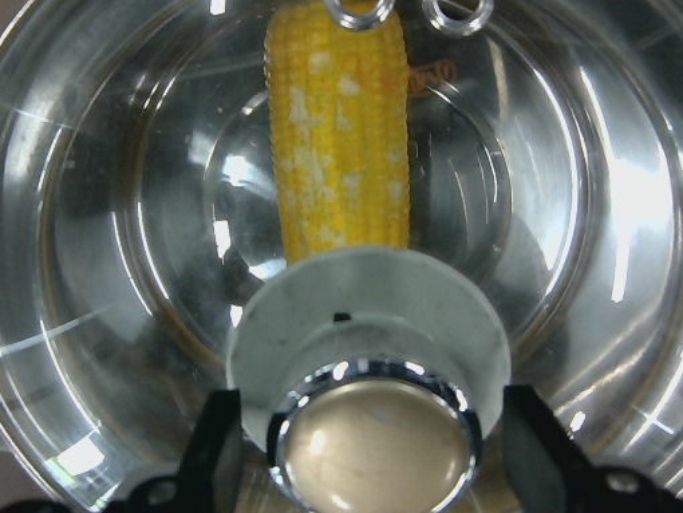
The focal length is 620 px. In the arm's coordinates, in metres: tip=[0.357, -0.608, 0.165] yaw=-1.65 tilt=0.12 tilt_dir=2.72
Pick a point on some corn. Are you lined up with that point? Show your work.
Corn: pixel (338, 81)
Where the gripper would land: (369, 415)
Gap right in the picture ≈ -0.008 m
Gap up in the picture ≈ 0.082 m
Picture right, in the arm's axes = (cos(yaw), sin(yaw)) = (cos(-1.65), sin(-1.65)) = (-0.079, -0.997)
Picture up, in the arm's axes = (-sin(yaw), cos(yaw)) = (0.997, -0.079)
Move = gap right × picture right + gap up × picture up = -0.008 × (-0.079, -0.997) + 0.082 × (0.997, -0.079) = (0.082, 0.001) m
New position = tip + move = (0.357, -0.608) + (0.082, 0.001) = (0.439, -0.607) m
Distance to move = √(0.082² + 0.001²) = 0.082 m
Lined up (within 0.02 m)? 0.082 ≥ 0.02, so no
